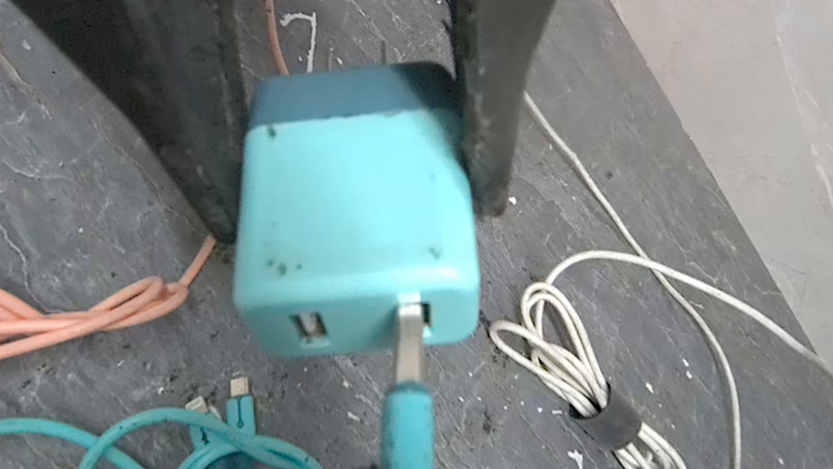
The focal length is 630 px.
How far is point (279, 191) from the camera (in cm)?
10.6
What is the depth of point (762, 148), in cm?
57.6
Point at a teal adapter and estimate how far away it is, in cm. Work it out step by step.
Location: (360, 206)
Endpoints: (239, 221), (471, 200)
Span in pixels = √((471 - 239)² + (221 - 200)²) = 233 px
Actual span ≈ 3.9 cm
Distance from the camera = focal length × actual span / span in pixels = 630 × 3.9 / 233 = 10.5 cm
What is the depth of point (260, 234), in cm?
10.2
